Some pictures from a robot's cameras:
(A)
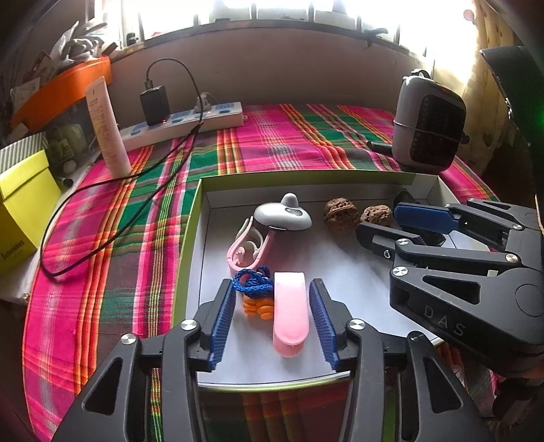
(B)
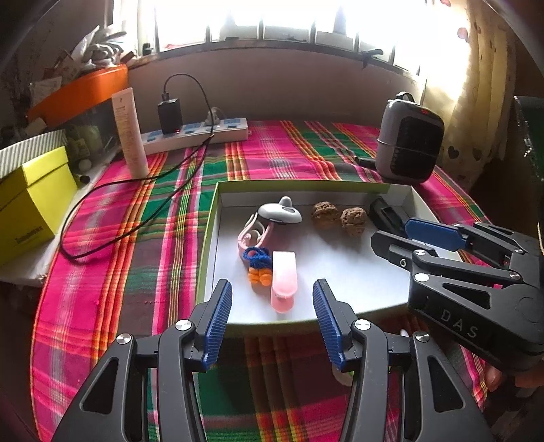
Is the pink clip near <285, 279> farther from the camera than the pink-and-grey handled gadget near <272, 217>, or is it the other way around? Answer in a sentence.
The pink-and-grey handled gadget sits farther back.
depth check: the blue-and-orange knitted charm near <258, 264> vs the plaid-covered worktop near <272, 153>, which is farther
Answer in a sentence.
The plaid-covered worktop lies farther out.
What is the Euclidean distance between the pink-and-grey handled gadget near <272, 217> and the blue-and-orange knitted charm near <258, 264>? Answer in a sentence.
They're about 4.7 centimeters apart.
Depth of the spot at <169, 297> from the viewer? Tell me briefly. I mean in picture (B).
Looks like 15.6 centimeters.
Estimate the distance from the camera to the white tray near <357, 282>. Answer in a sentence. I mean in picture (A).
The camera is 13.7 centimeters from the white tray near <357, 282>.
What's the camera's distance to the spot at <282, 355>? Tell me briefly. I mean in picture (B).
Depth: 13.0 centimeters.
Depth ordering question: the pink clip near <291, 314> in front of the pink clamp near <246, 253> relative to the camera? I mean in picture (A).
Yes
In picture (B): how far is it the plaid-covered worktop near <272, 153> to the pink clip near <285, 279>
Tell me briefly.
approx 24.9 centimeters
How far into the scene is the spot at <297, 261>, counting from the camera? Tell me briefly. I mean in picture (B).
Around 18.6 centimeters.
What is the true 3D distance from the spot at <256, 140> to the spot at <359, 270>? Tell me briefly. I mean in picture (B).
Estimated: 30.4 centimeters.
